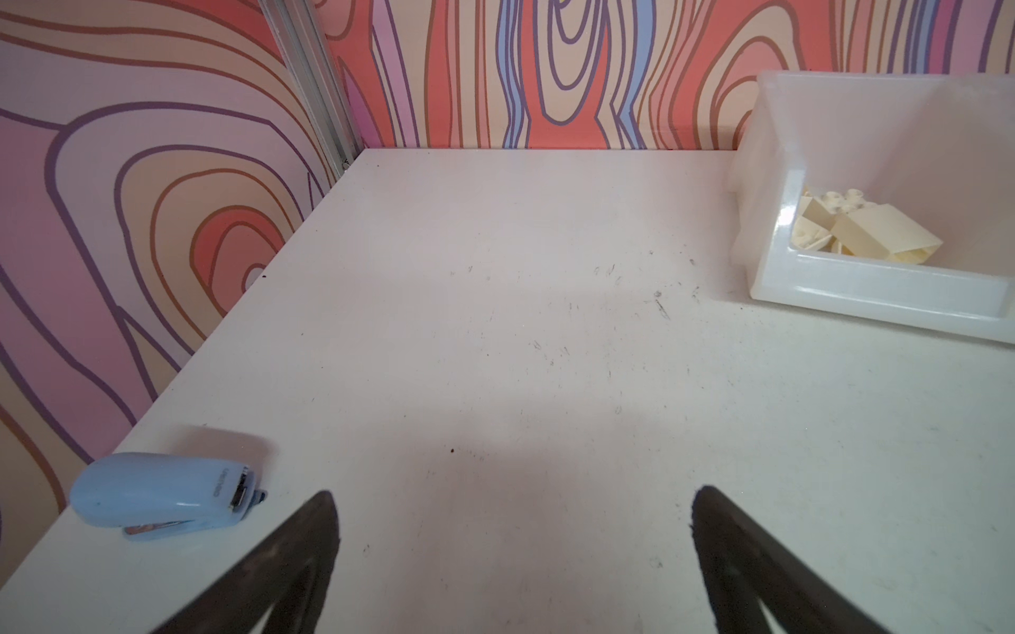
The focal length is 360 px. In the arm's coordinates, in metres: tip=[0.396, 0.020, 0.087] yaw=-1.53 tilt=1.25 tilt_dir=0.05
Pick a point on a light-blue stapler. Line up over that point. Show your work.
Light-blue stapler: at (156, 494)
Spot straight below the gripper: (517, 575)
Error right in the picture ≈ -0.148 m
Error up in the picture ≈ 0.023 m
Picture right, in the arm's axes = (cos(yaw), sin(yaw)) = (cos(-1.53), sin(-1.53)) = (0.041, -0.999)
Picture up, in the arm's axes = (-sin(yaw), cos(yaw)) = (0.999, 0.041)
Move = error right · picture right + error up · picture up = -0.148 · (0.041, -0.999) + 0.023 · (0.999, 0.041) = (0.017, 0.149) m
Target = tip + move = (0.396, 0.020) + (0.017, 0.149) = (0.413, 0.169) m
Distance to move = √(0.017² + 0.149²) = 0.150 m
Lined up to begin with (within 0.02 m)? 0.150 ≥ 0.02, so no
